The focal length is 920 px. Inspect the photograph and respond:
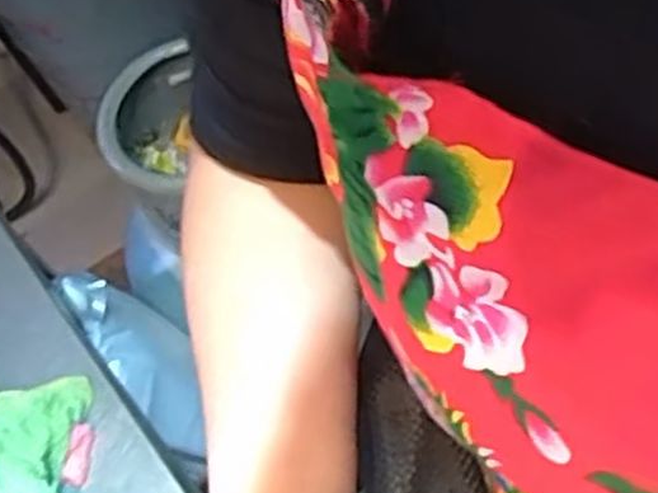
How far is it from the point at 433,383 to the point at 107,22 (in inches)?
55.60

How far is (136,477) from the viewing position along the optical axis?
2.002 feet

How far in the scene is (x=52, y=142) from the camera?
1.916m

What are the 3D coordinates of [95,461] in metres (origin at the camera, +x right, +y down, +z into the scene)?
(-0.151, 0.143, 0.628)

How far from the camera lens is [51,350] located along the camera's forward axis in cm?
68.8

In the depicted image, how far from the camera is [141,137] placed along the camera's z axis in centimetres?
98.3

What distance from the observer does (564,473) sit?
25.5cm

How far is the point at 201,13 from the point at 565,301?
19.3cm

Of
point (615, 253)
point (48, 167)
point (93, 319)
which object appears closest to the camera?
point (615, 253)

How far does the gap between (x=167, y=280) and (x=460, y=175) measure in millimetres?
874

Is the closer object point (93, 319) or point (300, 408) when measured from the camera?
point (300, 408)

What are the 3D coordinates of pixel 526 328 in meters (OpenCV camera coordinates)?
(0.052, 0.022, 0.238)

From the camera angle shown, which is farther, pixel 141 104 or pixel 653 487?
pixel 141 104

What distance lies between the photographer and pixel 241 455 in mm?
392

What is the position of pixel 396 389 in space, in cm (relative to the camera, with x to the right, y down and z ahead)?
(3.2, 6.6, 42.3)

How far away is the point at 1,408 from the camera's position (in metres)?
0.644

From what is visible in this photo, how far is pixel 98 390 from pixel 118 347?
20.9cm

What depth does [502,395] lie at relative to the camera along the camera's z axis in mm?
255

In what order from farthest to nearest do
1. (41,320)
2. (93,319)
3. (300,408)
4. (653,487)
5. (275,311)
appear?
(93,319) > (41,320) > (275,311) > (300,408) > (653,487)

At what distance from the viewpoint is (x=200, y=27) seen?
0.356m

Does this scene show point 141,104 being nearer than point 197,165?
No

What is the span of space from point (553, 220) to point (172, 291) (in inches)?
34.82
